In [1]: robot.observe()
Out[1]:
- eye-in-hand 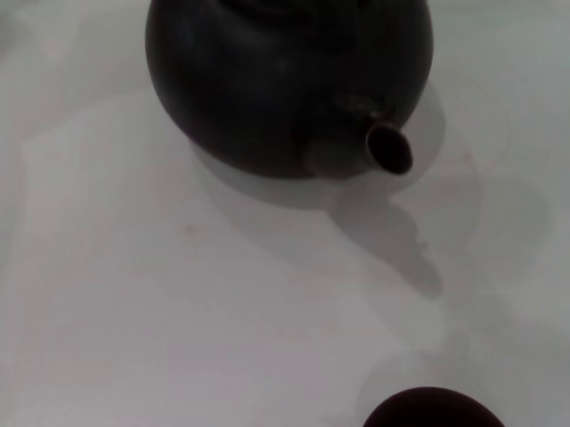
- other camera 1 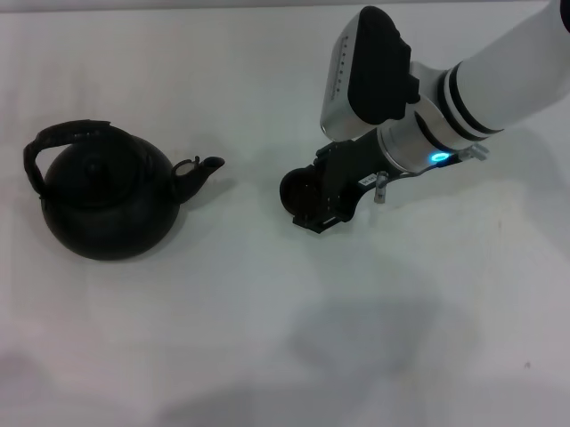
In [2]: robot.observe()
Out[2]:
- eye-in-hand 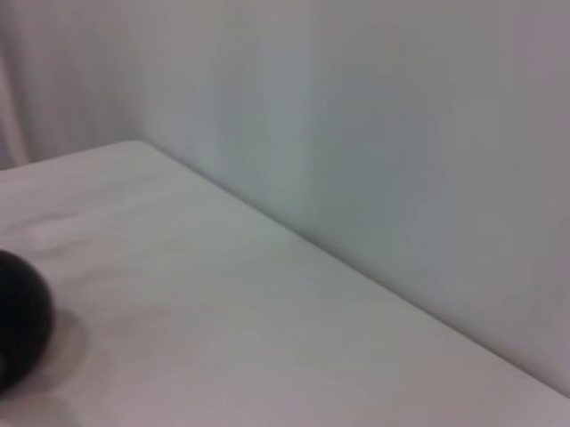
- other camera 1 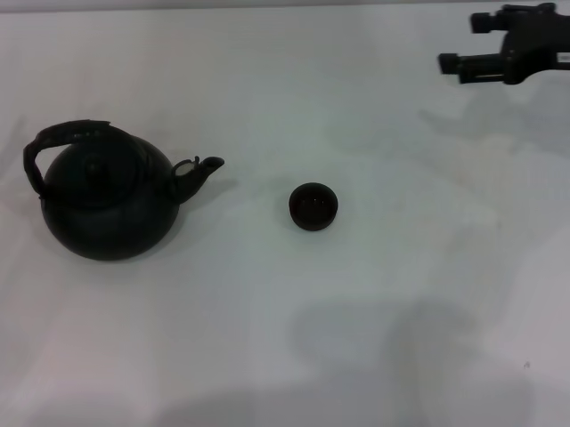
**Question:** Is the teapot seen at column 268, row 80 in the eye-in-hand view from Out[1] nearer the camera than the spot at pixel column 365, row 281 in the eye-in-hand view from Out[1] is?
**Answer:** yes

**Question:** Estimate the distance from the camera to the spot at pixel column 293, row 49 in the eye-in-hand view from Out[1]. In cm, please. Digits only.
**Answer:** 20.6

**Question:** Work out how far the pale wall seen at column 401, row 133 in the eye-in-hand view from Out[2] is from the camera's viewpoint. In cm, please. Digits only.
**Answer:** 41.1

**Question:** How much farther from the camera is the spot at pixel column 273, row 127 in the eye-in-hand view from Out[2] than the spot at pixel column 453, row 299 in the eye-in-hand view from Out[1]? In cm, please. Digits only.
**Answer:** 29.5

